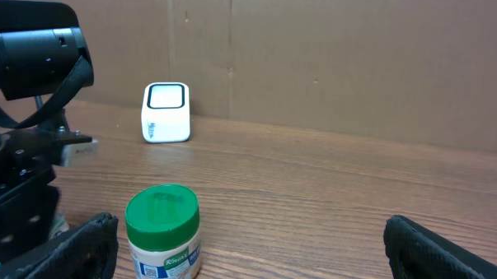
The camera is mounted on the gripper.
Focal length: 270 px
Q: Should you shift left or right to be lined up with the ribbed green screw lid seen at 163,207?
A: left
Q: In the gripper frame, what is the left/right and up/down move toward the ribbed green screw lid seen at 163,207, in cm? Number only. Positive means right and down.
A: [-8.7, 9.7]
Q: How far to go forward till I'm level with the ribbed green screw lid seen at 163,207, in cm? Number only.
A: 12.2
